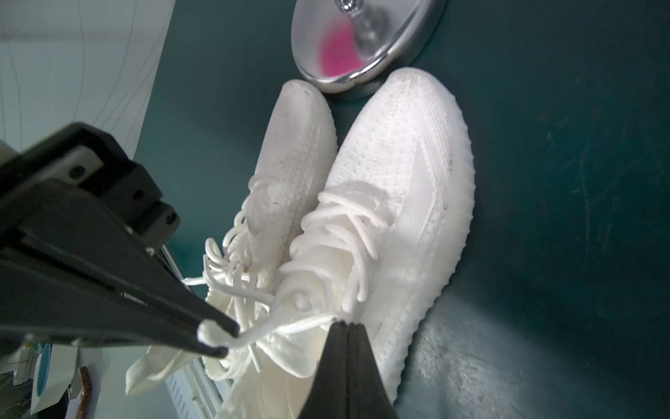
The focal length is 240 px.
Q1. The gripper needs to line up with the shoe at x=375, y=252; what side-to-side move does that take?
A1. right by 19 millimetres

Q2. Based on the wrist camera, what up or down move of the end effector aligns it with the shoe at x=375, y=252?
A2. up by 10 millimetres

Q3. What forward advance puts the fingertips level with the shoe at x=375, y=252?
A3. 42 millimetres

